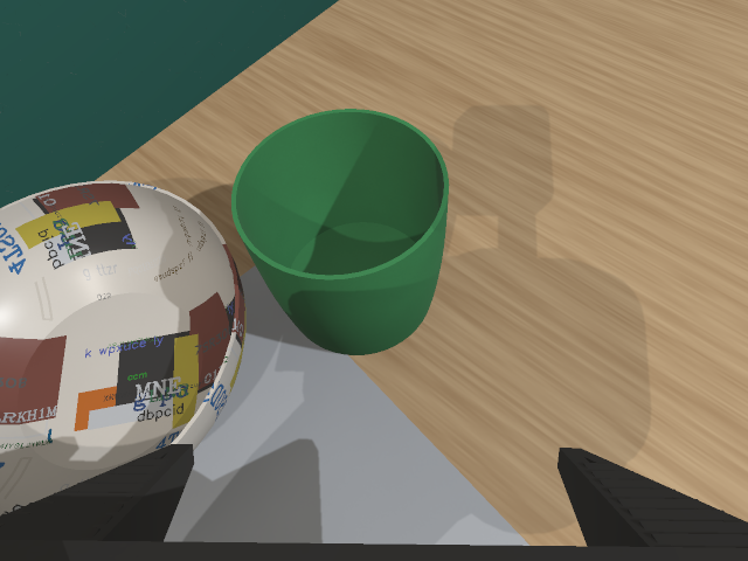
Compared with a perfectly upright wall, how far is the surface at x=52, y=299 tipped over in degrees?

52°.

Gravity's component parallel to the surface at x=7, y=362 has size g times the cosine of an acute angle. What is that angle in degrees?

55°.

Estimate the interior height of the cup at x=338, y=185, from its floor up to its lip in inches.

2.4 inches.

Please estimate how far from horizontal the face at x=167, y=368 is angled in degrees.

0°.

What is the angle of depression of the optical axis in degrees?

59°.

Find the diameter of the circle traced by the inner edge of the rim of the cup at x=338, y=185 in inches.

2.6 inches.

